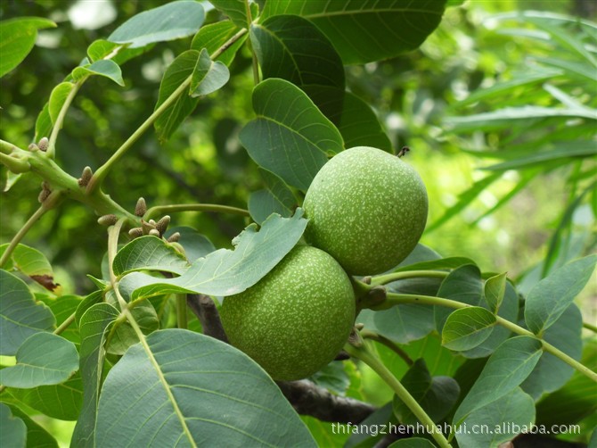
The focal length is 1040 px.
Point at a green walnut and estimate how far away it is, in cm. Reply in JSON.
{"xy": [293, 315], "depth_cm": 33.5}
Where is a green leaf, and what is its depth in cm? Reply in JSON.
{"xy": [229, 262], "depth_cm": 33.1}
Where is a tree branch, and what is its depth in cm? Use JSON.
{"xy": [323, 402], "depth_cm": 41.9}
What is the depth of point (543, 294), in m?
0.355
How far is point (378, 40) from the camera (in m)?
0.429
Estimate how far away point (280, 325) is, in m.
0.335
